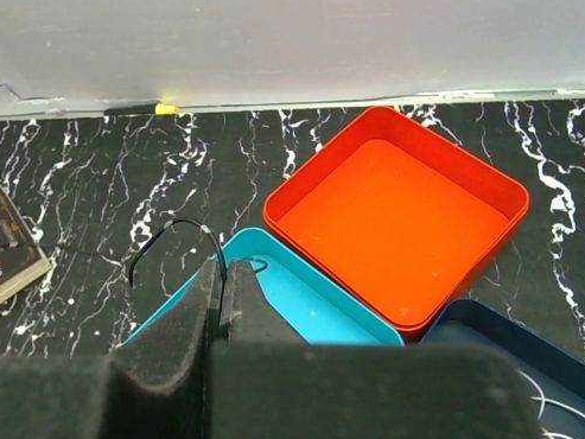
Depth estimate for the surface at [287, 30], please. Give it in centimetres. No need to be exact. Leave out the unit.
57
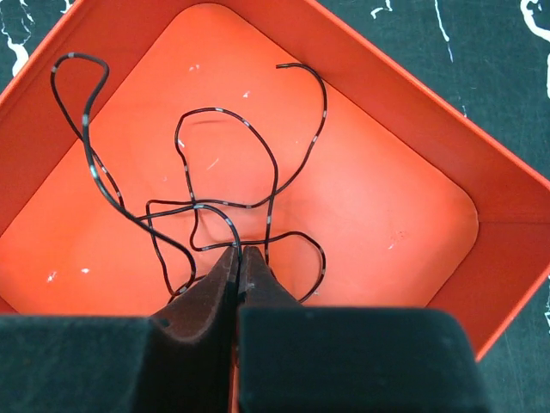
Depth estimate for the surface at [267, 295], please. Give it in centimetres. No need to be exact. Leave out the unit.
9
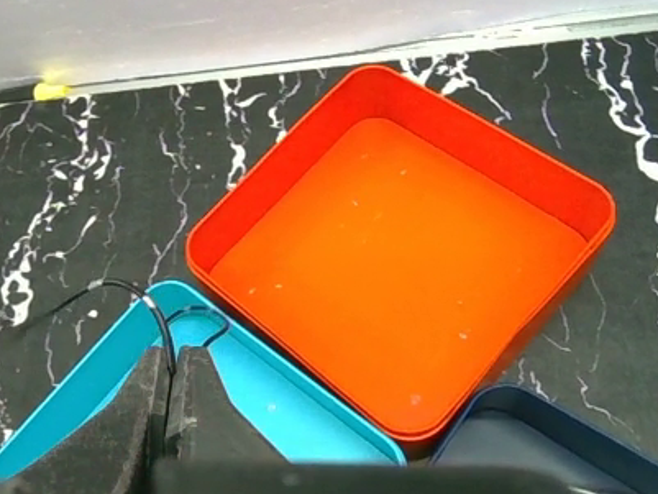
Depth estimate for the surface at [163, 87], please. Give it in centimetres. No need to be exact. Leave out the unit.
56
